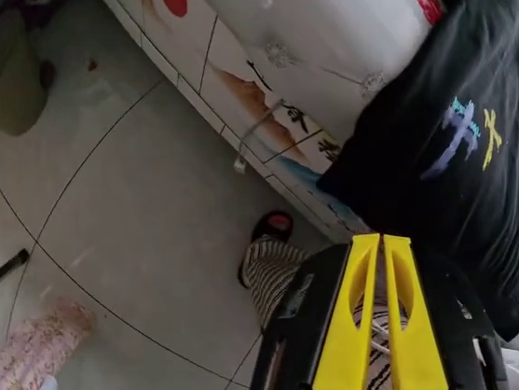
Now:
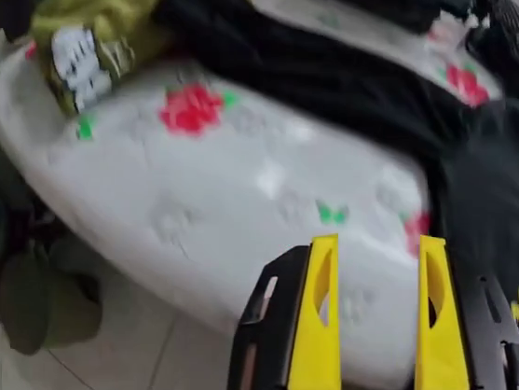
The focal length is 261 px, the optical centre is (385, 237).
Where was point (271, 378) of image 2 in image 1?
on the gripper
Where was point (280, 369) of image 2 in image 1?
on the gripper
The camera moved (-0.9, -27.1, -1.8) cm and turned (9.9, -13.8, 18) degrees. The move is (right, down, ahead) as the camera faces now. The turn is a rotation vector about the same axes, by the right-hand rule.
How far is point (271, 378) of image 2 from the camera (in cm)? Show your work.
Same point in image 1: it moves with the camera, so can't triangulate
Depth by eye ~ 6.2 cm
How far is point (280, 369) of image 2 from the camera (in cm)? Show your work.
Same point in image 1: it moves with the camera, so can't triangulate
Depth by eye ~ 6.4 cm
